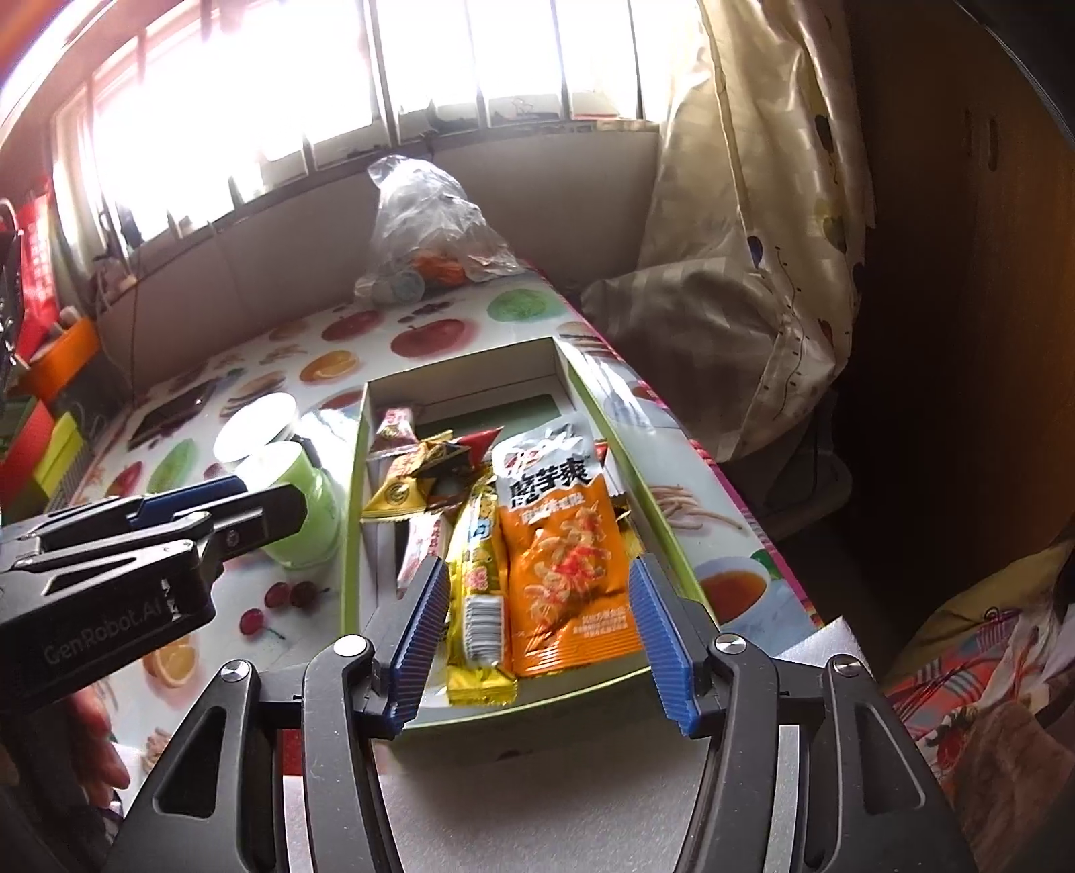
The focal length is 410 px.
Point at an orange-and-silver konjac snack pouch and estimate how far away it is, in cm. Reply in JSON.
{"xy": [569, 608], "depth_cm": 15.4}
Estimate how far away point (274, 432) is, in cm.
22.4
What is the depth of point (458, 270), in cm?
50.8
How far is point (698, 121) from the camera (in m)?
0.461
